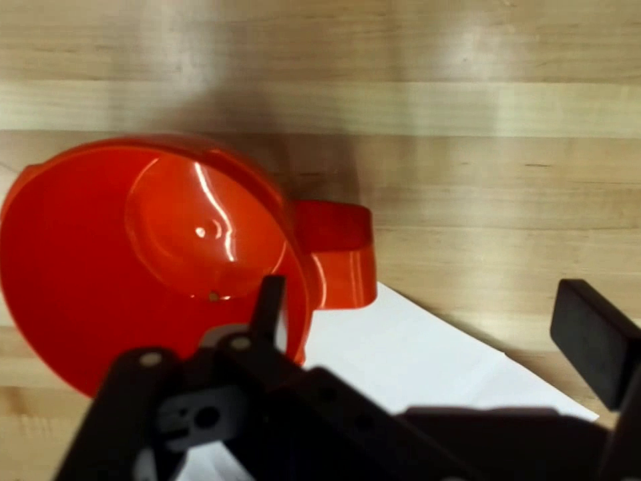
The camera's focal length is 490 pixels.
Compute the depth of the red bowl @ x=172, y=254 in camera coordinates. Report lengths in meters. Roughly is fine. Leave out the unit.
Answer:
0.30
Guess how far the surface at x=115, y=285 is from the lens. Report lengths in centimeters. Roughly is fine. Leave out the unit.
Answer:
28
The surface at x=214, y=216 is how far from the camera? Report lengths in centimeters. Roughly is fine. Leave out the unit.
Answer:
28
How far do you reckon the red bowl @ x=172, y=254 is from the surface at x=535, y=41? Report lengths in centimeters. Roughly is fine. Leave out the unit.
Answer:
23
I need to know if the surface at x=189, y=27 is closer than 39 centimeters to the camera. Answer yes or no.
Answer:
yes
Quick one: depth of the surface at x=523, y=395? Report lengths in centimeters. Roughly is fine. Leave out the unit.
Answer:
30
